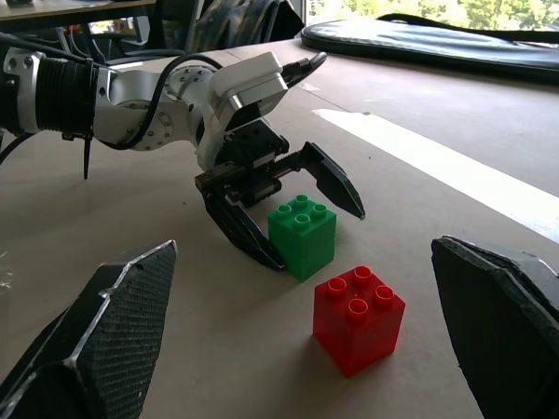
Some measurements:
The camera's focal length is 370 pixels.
Give the depth of the spot at pixel (31,59) relative to the camera. (Unit: m) A rough figure will do. -> The depth of the spot at pixel (31,59) is 0.26 m.
Depth estimate for the spot at pixel (308,290), please. (Unit: m) A rough figure will do. -> Along the camera's viewing axis, the spot at pixel (308,290) is 0.23 m out.
Less than 0.55 m between the lens and the spot at pixel (453,32)? Return a boolean. -> false
